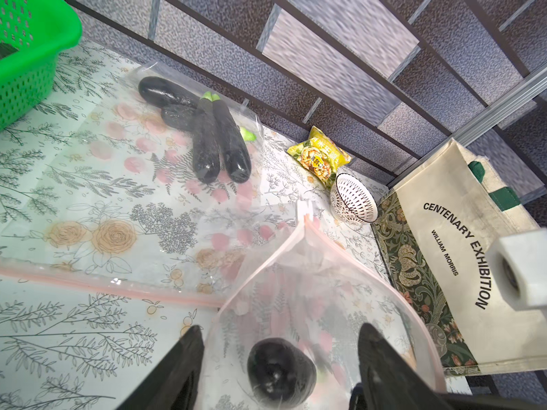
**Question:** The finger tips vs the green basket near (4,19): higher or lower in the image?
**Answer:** Lower

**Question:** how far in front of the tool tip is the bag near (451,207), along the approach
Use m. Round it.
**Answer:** 0.30 m

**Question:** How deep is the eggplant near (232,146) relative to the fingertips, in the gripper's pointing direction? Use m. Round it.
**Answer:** 0.31 m

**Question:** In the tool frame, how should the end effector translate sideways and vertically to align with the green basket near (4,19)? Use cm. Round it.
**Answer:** 32 cm left, 15 cm up

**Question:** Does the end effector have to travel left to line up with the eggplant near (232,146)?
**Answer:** Yes

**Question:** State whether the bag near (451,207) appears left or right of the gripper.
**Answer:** Right

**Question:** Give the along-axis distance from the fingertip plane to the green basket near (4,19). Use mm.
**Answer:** 270 mm

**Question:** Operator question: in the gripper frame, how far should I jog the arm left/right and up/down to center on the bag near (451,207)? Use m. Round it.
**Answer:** 0.31 m right, 0.10 m down

